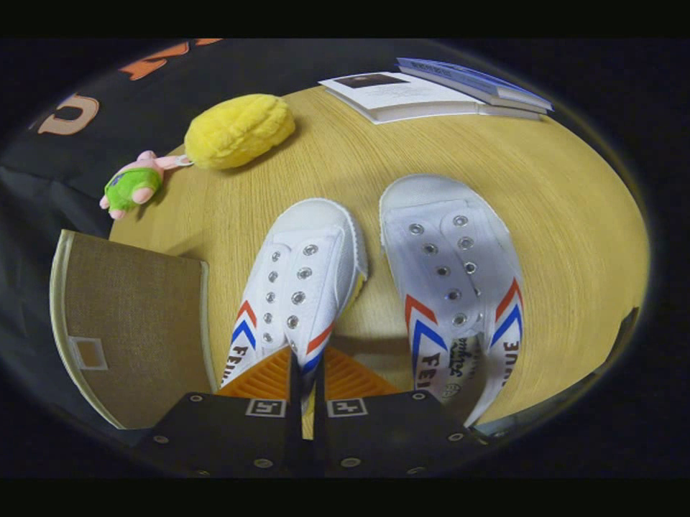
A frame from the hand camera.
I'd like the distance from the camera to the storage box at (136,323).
143mm
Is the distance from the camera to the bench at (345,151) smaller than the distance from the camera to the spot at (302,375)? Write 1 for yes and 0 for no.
0
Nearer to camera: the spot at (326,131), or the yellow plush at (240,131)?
The yellow plush at (240,131)
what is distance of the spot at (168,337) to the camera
174mm
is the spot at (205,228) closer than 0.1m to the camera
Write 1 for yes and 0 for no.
0
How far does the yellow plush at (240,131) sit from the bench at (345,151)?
117mm
